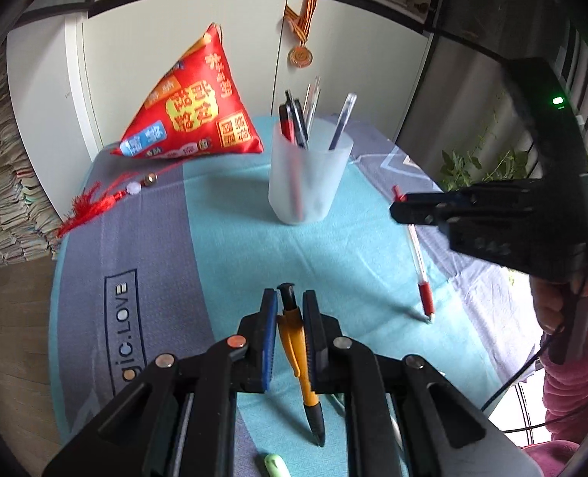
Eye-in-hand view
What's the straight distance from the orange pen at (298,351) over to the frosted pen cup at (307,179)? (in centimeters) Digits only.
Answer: 14.4
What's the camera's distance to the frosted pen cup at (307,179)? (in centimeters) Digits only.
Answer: 20.6
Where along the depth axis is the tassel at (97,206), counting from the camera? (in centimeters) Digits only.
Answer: 21.6
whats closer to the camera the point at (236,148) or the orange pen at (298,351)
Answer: orange pen at (298,351)
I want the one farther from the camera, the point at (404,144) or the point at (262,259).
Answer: point at (404,144)
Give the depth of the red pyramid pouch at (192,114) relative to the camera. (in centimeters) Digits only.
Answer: 23.4
